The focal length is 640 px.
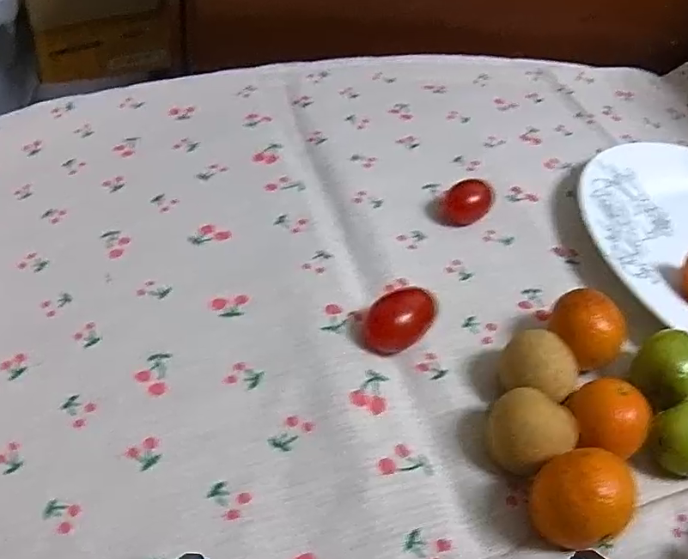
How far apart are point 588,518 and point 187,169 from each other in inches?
9.59

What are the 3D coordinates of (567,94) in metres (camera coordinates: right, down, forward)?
(0.150, -0.133, 0.414)

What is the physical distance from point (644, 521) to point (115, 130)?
32.0cm

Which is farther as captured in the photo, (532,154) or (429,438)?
(532,154)

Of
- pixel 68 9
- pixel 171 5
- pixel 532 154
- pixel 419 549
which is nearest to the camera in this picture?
pixel 419 549

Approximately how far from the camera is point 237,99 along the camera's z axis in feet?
1.199

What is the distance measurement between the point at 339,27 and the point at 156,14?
0.199 metres

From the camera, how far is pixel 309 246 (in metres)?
0.274

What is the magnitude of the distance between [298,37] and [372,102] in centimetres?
11.3

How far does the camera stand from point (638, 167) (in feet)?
1.109

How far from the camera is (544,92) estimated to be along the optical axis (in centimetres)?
41.3

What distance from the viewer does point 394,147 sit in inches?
13.32

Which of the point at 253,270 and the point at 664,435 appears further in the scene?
the point at 253,270

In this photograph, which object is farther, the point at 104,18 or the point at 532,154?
the point at 104,18

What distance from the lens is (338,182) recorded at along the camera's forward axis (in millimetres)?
309

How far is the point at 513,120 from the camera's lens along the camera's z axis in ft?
1.240

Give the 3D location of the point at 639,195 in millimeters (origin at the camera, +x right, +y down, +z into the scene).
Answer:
(158, -51, 322)

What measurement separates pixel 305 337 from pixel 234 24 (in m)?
0.289

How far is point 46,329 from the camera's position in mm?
233

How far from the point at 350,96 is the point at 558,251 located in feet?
0.528

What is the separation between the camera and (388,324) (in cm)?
22.7

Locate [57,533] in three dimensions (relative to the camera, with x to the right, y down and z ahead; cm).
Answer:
(-9.0, 7.4, 17.2)

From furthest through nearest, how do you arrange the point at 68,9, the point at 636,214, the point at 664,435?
1. the point at 68,9
2. the point at 636,214
3. the point at 664,435
